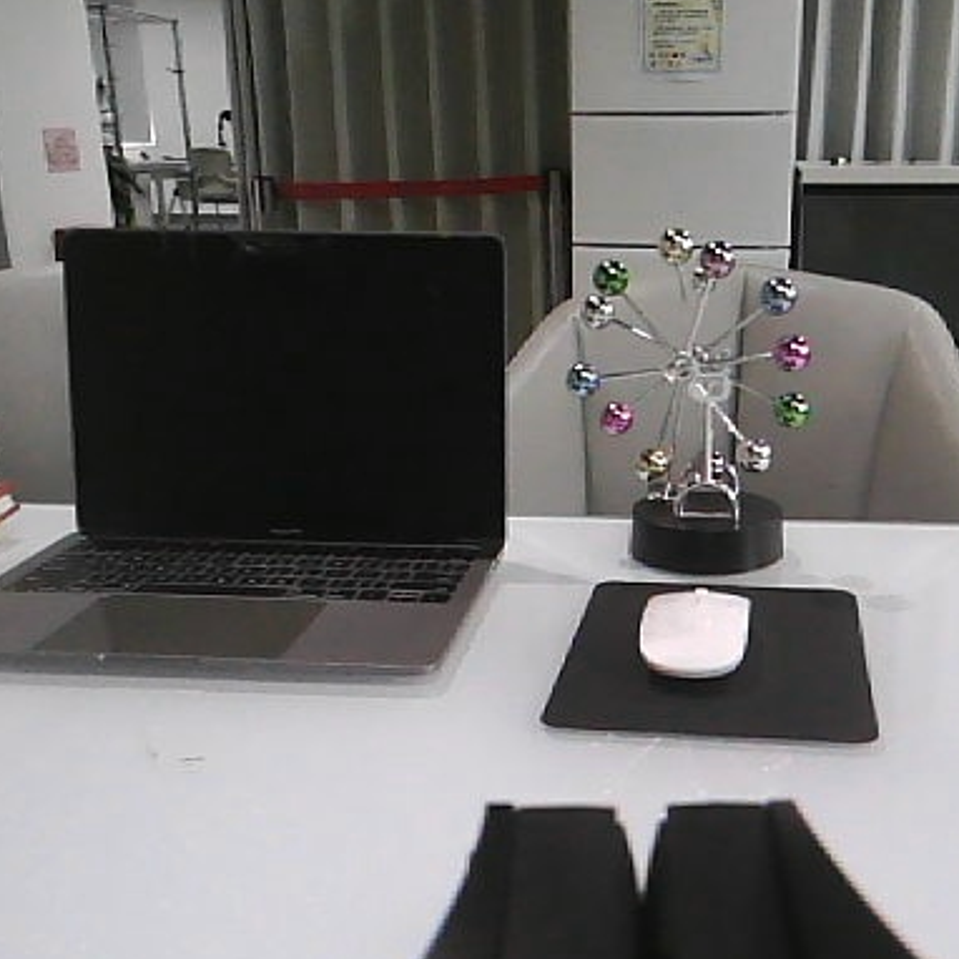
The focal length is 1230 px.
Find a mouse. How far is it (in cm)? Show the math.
Pixel: (696, 633)
Opposite edges: (638, 633), (746, 633)
Size in pixels = 746 - 638 = 108 px
Physical size ≈ 5.7 cm
Distance = focal length * physical size / size in pixels = 1230 * 5.7 / 108 = 64.9 cm
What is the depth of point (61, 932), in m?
0.45
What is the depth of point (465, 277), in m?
0.82
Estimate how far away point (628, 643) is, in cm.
69.7
